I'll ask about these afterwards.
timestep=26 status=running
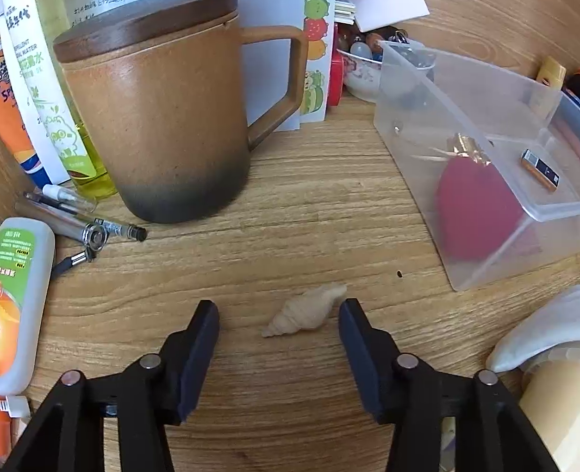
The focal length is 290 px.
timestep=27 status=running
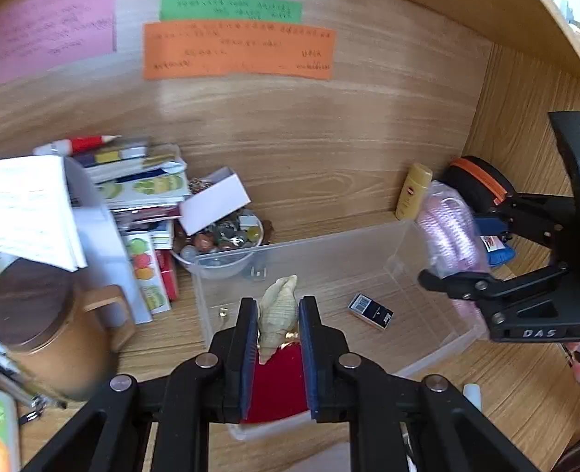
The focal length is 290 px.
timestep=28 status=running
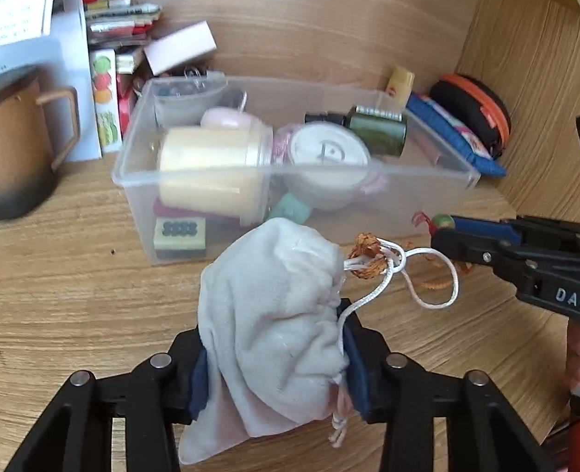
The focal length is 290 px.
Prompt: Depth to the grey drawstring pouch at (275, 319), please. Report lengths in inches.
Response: About 3.4 inches from the camera.

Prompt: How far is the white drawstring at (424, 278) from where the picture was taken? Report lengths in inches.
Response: The depth is 8.3 inches.

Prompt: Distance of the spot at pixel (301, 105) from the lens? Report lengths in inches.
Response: Close to 10.8 inches.

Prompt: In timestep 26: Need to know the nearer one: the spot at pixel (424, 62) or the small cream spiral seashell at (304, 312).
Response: The small cream spiral seashell at (304, 312) is closest.

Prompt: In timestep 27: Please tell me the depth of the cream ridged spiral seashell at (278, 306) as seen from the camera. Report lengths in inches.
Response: The cream ridged spiral seashell at (278, 306) sits about 5.0 inches away.

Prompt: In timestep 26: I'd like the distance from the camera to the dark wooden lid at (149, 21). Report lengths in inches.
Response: 2.6 inches from the camera.

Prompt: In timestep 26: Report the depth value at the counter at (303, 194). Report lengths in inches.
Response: Close to 6.6 inches.

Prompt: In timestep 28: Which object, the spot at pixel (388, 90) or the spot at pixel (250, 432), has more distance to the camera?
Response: I think the spot at pixel (388, 90).

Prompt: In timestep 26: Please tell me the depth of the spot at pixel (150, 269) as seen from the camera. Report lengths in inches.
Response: It's roughly 5.4 inches from the lens.

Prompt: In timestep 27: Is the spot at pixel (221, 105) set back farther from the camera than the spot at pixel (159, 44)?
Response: yes

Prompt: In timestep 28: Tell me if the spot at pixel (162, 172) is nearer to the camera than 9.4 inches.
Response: yes

